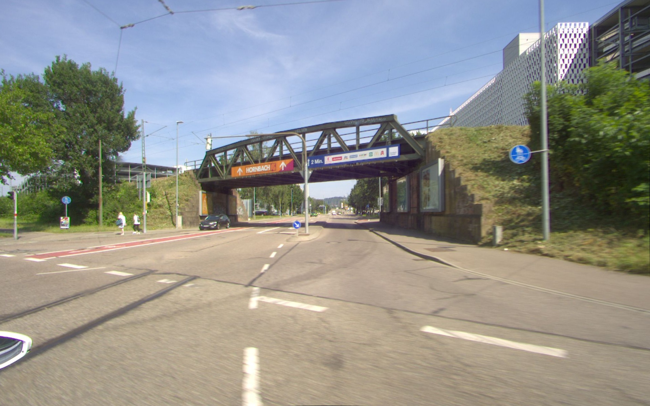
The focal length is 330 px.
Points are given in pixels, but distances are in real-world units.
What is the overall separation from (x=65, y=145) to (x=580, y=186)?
4019 centimetres

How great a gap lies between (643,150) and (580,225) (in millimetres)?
2736

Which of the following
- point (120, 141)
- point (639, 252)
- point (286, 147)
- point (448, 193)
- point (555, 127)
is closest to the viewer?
point (639, 252)

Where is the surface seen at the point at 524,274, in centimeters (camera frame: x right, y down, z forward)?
(484, 153, 807)

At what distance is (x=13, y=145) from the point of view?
936 inches

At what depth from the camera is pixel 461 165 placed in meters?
17.0

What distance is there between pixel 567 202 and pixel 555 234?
7.14 feet

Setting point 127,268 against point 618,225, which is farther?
point 618,225

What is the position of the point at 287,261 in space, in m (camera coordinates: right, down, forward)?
(-1.19, 1.59, 10.59)

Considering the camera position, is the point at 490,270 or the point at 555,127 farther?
the point at 555,127

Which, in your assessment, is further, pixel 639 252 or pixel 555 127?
pixel 555 127

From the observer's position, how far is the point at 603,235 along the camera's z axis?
9722 millimetres

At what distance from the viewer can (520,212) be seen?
13015mm

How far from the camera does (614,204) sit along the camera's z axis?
11.0m

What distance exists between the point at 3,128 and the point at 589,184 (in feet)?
119

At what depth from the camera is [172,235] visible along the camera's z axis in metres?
23.8

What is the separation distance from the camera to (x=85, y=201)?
37325mm

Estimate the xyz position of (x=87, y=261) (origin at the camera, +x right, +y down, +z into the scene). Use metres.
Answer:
(-7.69, 1.62, 10.74)

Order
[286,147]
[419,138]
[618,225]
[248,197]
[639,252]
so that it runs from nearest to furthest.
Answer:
[639,252] → [618,225] → [419,138] → [286,147] → [248,197]

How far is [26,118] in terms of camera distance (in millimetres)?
26572

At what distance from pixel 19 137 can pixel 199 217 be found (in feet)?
54.9

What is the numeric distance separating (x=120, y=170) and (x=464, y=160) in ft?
123

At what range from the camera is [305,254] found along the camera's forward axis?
12246 millimetres
